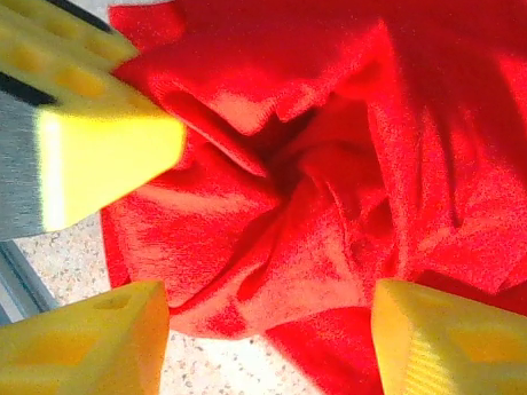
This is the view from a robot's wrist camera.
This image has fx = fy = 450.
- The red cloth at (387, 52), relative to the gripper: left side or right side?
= right
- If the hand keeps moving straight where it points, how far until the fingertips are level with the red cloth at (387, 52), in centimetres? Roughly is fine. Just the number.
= 5
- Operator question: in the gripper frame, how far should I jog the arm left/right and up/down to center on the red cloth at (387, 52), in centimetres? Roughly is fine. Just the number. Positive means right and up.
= (3, 4)
